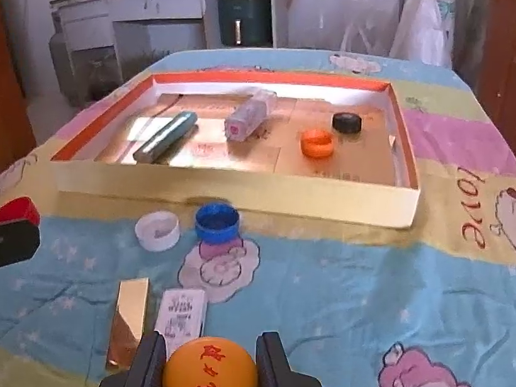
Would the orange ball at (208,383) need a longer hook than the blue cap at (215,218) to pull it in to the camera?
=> no
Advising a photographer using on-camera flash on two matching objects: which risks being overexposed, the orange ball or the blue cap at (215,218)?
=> the orange ball
